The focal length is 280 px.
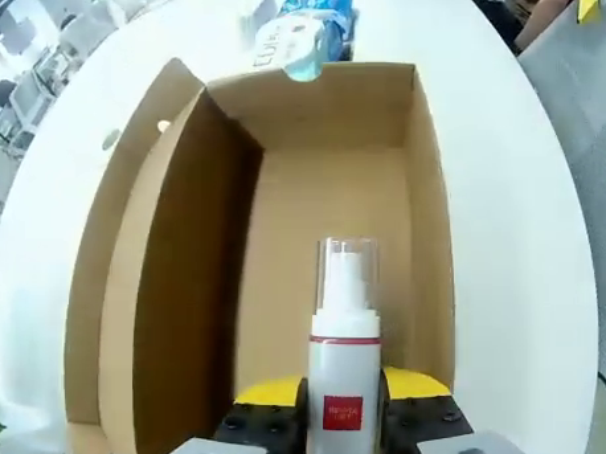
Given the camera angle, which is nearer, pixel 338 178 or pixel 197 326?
pixel 197 326

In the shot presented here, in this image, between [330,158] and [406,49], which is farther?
[406,49]

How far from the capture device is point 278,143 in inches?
9.54

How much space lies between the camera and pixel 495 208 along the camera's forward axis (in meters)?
0.197

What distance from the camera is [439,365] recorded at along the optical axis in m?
0.102

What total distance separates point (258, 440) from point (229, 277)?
0.161 m

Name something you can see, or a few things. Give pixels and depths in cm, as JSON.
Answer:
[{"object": "white table", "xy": [521, 209], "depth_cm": 19.1}, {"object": "white pump bottle", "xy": [344, 393], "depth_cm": 8.9}, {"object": "open cardboard shoe box", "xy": [151, 289], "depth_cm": 13.8}]

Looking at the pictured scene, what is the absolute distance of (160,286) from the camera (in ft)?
0.475

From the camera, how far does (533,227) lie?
7.20 inches

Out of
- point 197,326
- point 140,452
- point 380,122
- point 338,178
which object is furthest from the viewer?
point 338,178

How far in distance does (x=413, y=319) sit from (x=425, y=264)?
0.049m

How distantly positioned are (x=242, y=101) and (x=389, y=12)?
35.2 centimetres

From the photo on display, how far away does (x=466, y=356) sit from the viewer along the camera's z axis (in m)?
0.160

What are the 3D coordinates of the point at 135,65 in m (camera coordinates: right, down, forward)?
(-0.366, -0.349, 0.445)

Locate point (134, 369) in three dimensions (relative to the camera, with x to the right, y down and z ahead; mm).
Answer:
(-92, 72, 114)

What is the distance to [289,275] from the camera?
208 mm

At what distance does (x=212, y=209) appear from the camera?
20.0 centimetres

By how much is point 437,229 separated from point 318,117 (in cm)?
13.1
